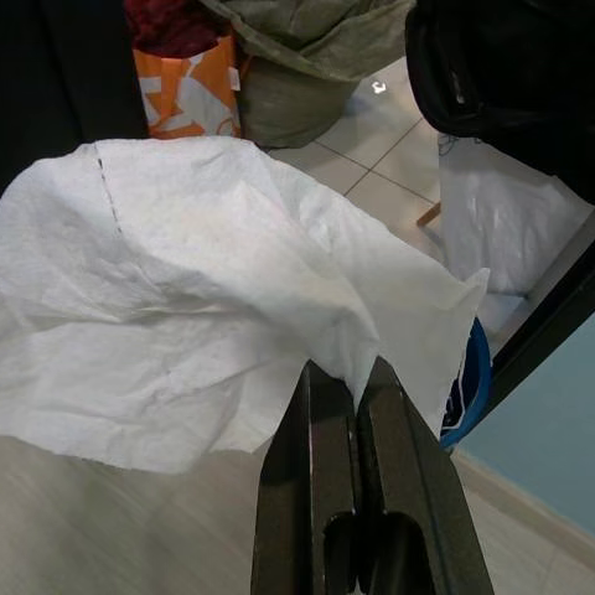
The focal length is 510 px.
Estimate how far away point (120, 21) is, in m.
0.853
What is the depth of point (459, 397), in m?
0.594
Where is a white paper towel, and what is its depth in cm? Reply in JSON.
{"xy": [158, 284], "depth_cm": 11.4}
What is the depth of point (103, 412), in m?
0.129
